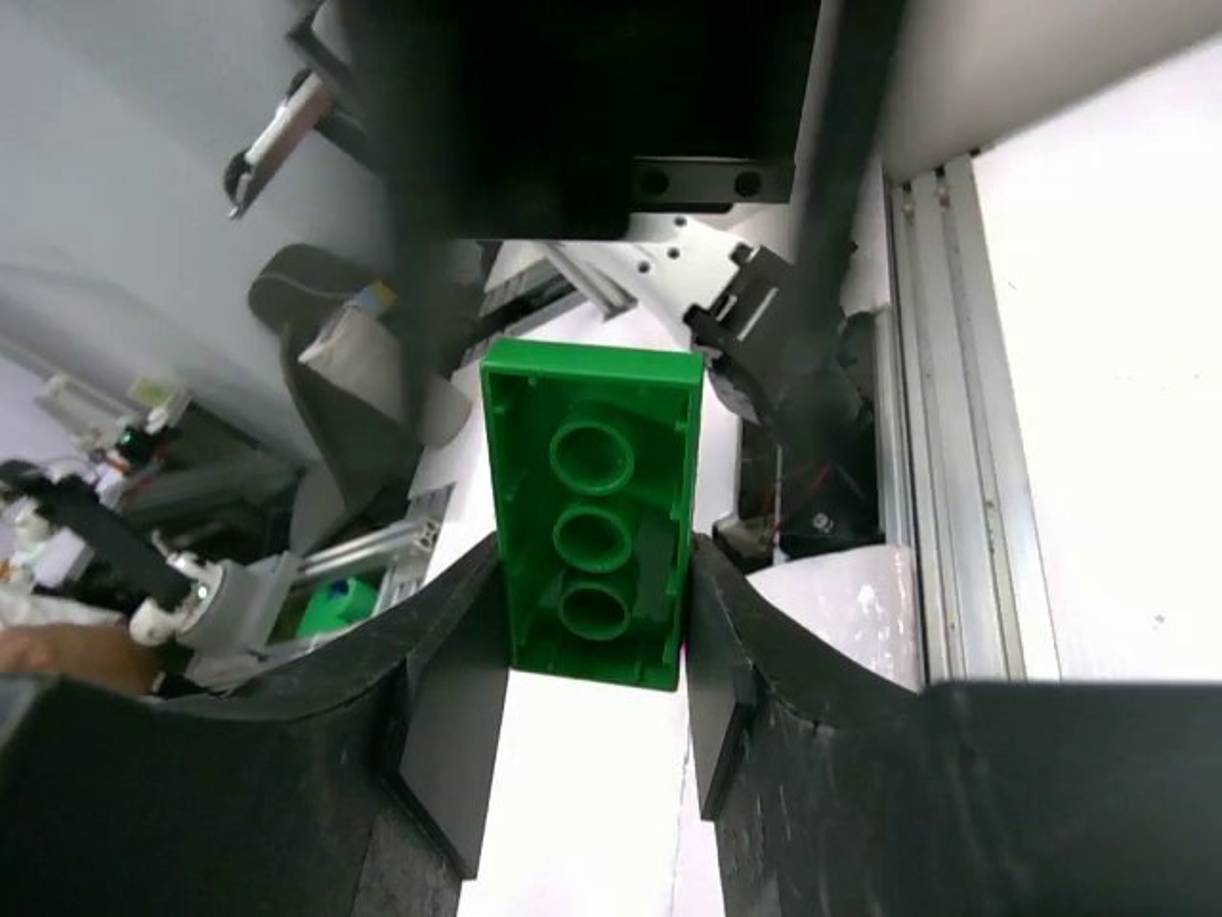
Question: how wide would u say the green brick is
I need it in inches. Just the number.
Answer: 1.3

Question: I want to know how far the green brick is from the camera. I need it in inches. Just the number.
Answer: 4.5

